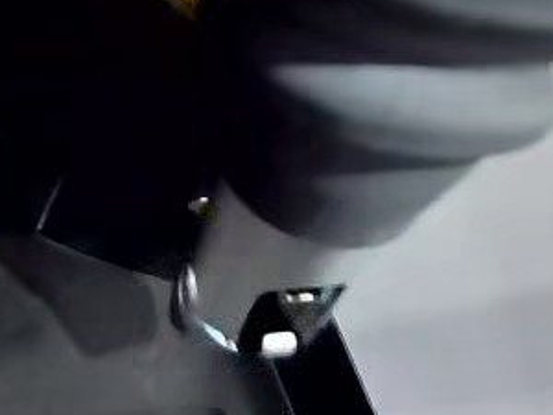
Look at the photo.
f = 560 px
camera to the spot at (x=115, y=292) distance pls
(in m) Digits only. 0.150
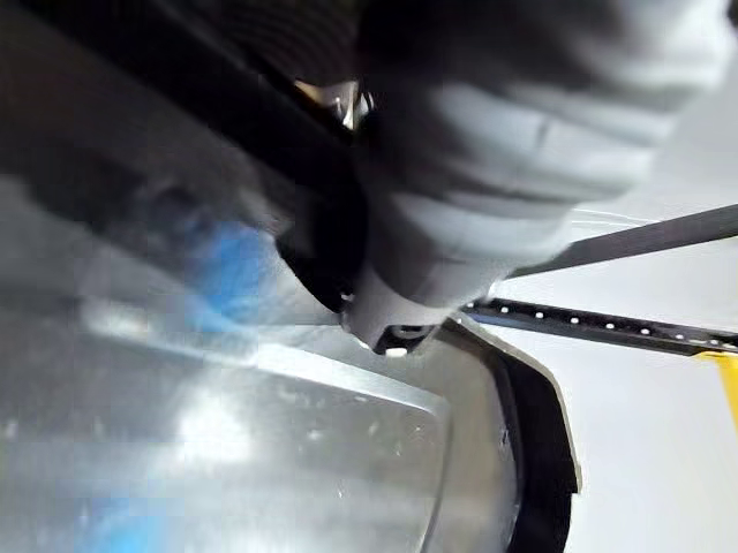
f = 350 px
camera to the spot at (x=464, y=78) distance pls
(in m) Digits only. 0.060
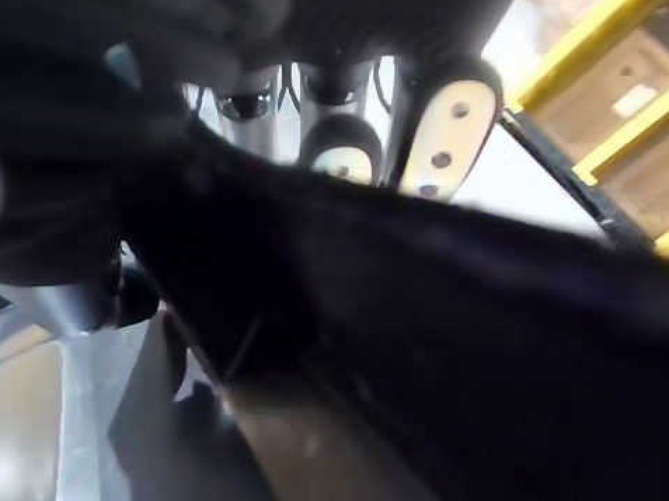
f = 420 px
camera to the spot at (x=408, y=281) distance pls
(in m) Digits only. 0.078
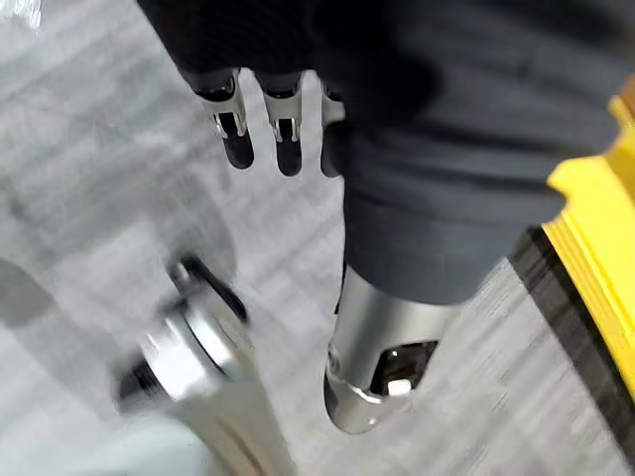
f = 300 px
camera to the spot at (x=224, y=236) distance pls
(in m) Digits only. 0.549
